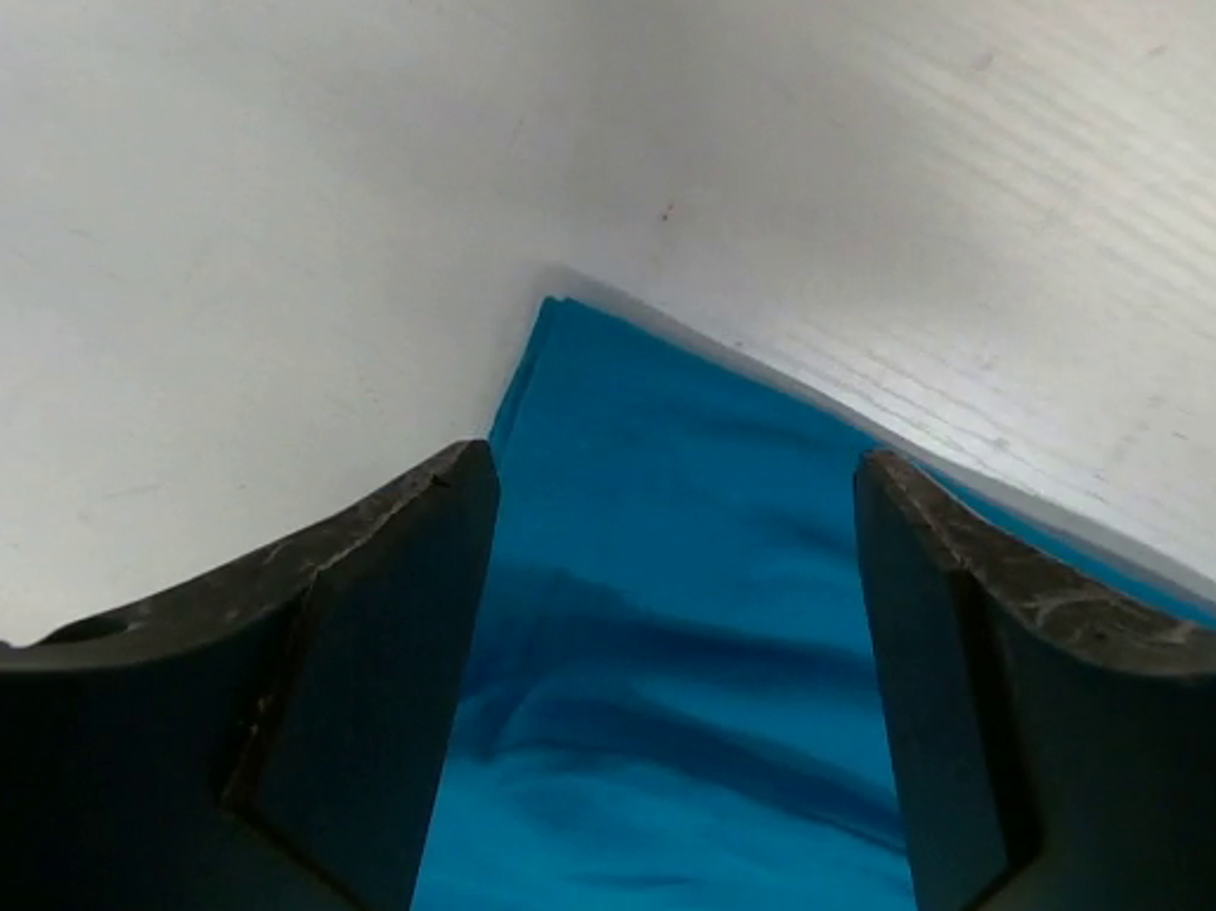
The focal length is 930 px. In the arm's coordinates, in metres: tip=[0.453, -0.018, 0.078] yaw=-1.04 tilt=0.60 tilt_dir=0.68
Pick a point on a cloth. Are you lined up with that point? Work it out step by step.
Cloth: at (665, 756)
Where the gripper would land if lowered vertically: (706, 366)
Error right in the image ~ -0.009 m
Error up in the image ~ -0.102 m
Image right, in the arm's axes = (cos(yaw), sin(yaw)) = (cos(-1.04), sin(-1.04)) = (0.506, -0.862)
Image up, in the arm's axes = (-sin(yaw), cos(yaw)) = (0.862, 0.506)
Move = error right * image right + error up * image up = -0.009 * (0.506, -0.862) + (-0.102) * (0.862, 0.506) = (-0.092, -0.044) m
New position = tip + move = (0.453, -0.018) + (-0.092, -0.044) = (0.361, -0.062) m
Distance to move = sqrt((-0.092)**2 + (-0.044)**2) = 0.102 m
Lined up (within 0.02 m)? 0.102 >= 0.02, so no
